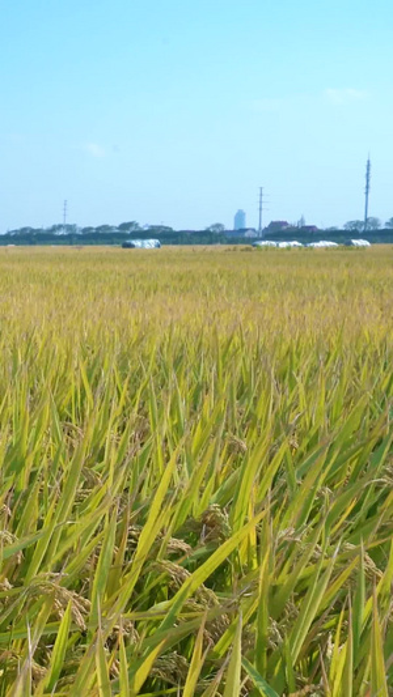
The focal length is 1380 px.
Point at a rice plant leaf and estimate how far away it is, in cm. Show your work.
Position in the image: (59, 650)
Opposite edges: (50, 689), (70, 600)
Span in pixels = √((70 - 50)² + (689 - 600)²) = 91 px
Real span ≈ 14.0 cm
Distance = focal length × real span / span in pixels = 1380 × 14.0 / 91 = 212.3 cm
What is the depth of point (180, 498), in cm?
277.6
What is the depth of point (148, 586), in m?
2.567
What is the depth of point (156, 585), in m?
2.635
